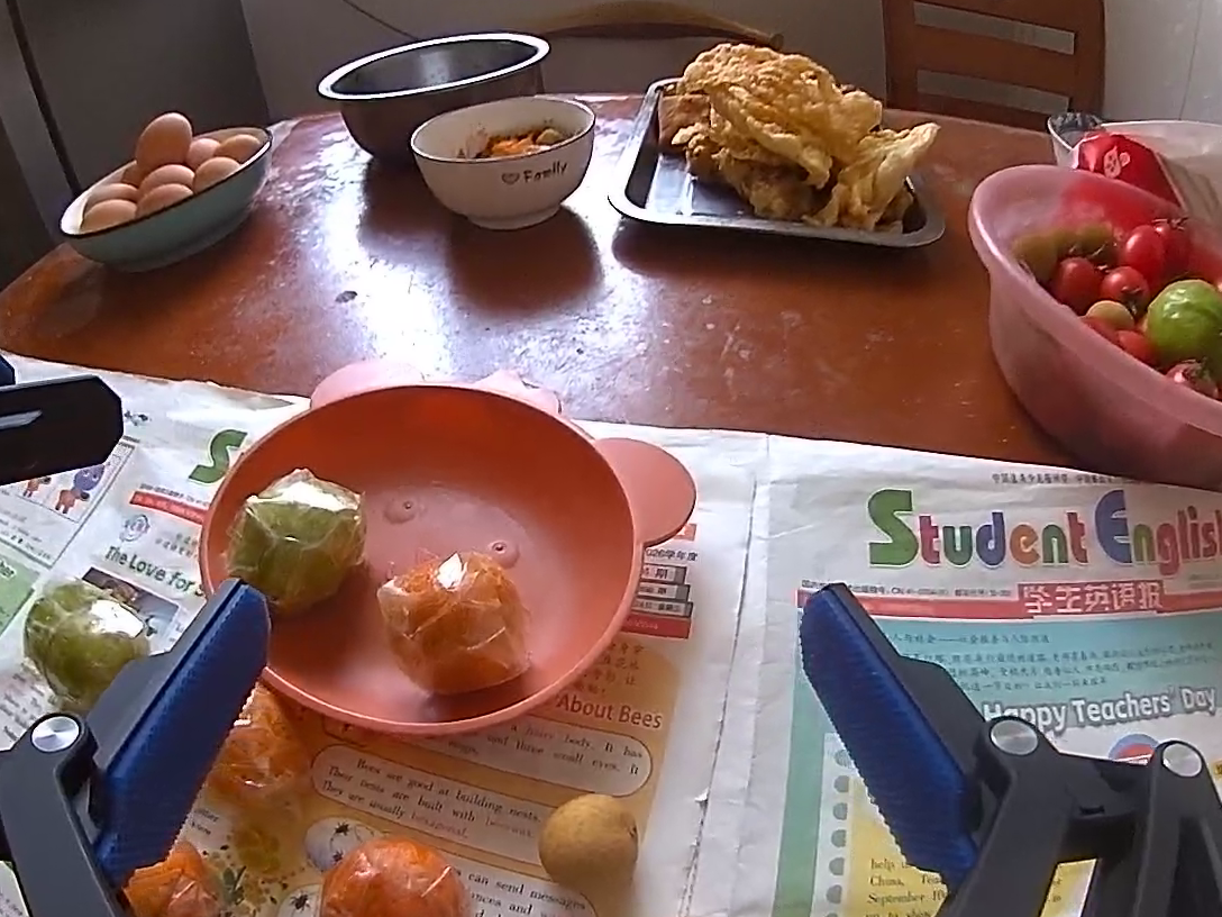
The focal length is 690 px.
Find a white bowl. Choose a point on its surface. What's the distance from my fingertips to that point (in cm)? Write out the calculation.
Where the fingertips would meet: pixel (539, 594), depth ~ 12.9 cm
White bowl: pixel (513, 191), depth ~ 38.2 cm
Forward = object depth - fingertip depth = 38.2 - 12.9 = 25.3 cm
Right of the fingertips ~ -1.3 cm
Down from the fingertips ~ -15.8 cm
Distance = sqrt(forward**2 + right**2 + down**2) = sqrt(25.3**2 + (-1.3)**2 + (-15.8)**2) = 29.9 cm
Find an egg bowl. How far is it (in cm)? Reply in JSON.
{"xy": [189, 227], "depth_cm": 43.4}
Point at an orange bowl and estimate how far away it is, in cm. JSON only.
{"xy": [450, 470], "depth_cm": 26.7}
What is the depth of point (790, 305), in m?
0.334
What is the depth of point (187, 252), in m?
0.456
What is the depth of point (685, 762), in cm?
17.7
